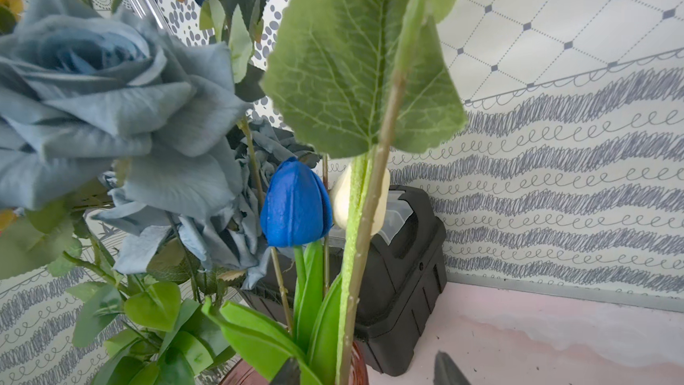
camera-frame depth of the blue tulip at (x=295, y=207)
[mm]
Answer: 133 mm
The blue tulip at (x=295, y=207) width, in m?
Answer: 0.034 m
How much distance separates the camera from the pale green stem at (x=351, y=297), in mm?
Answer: 101 mm
